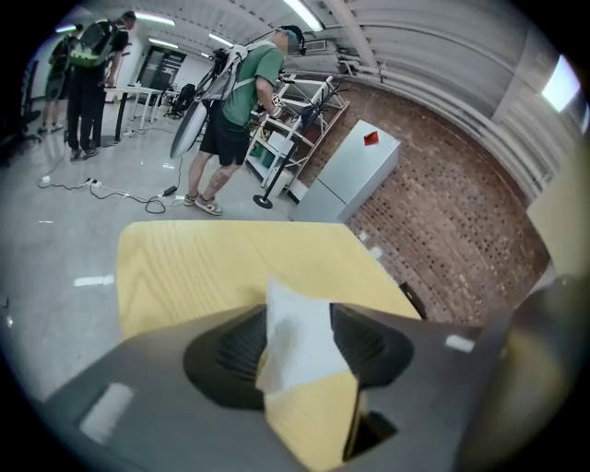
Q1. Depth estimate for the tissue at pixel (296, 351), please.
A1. From the lens, the tissue at pixel (296, 351) is about 12 cm away.

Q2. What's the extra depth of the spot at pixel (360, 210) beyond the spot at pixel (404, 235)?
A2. In this image, the spot at pixel (360, 210) is behind the spot at pixel (404, 235) by roughly 34 cm.

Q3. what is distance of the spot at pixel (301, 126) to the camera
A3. The camera is separated from the spot at pixel (301, 126) by 174 cm.

